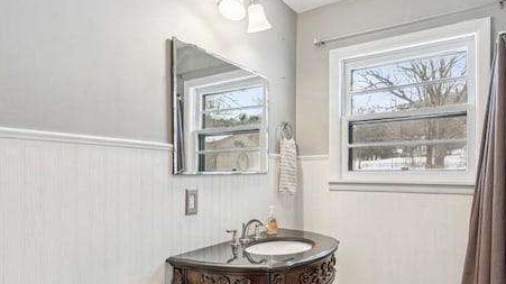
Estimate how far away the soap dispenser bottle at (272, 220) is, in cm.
211.5
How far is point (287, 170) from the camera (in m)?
2.328
